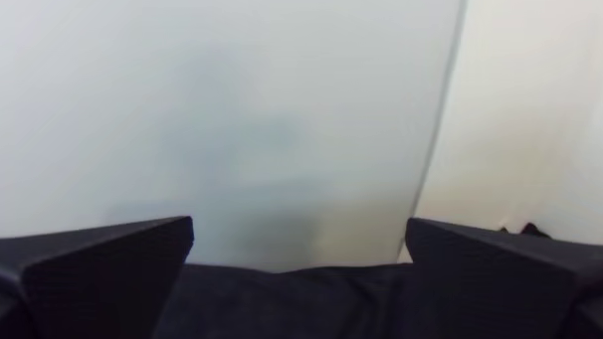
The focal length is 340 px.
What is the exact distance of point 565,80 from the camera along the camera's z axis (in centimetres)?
70.4

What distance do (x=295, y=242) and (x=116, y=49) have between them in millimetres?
457

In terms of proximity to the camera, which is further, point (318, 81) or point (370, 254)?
point (370, 254)

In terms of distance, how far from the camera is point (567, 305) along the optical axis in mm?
41

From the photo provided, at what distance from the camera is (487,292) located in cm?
6.4

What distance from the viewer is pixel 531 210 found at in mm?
975

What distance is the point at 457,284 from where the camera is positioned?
77mm

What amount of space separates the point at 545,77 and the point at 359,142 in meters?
0.531

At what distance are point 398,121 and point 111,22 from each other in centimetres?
45.1

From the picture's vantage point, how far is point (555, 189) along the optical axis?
2.910ft

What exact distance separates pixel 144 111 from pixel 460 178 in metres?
0.650

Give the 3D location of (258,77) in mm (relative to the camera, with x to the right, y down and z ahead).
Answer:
(-54, -114, 411)

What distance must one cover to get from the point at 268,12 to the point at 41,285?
379mm

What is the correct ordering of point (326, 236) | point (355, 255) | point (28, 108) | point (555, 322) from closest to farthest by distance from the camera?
1. point (555, 322)
2. point (28, 108)
3. point (326, 236)
4. point (355, 255)

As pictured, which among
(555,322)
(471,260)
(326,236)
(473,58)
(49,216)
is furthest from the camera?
(326,236)

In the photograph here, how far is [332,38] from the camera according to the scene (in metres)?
0.416

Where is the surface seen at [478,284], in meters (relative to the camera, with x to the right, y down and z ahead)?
(0.040, 0.027, 0.068)

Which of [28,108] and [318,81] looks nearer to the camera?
[28,108]

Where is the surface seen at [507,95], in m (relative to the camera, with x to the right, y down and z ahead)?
(0.436, -0.146, 0.614)

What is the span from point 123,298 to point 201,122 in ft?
1.225

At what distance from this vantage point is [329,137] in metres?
0.515

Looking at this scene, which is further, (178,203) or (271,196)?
(271,196)

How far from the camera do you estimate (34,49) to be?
274 mm
